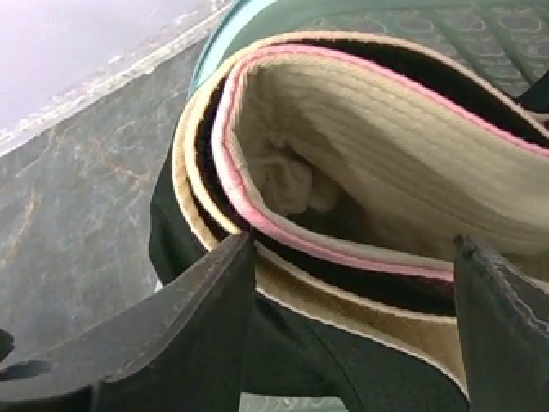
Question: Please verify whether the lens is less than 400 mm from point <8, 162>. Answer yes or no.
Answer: No.

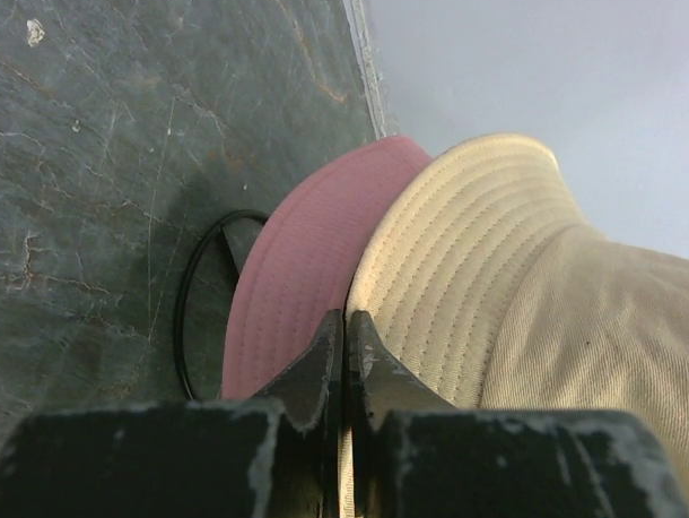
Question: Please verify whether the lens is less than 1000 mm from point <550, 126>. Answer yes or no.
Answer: Yes.

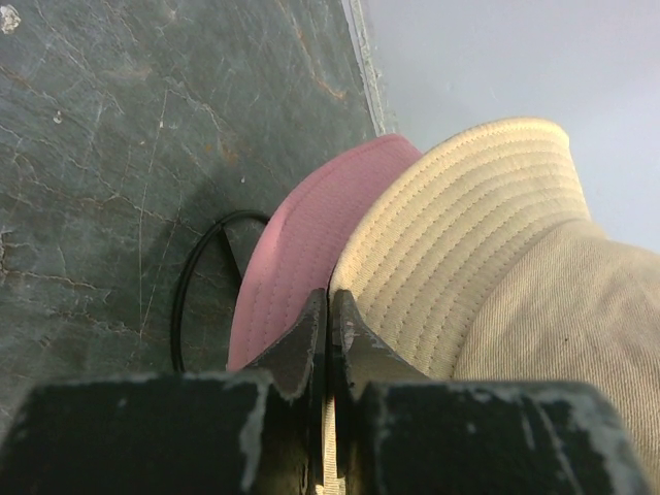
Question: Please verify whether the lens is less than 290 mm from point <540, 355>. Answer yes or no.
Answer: Yes.

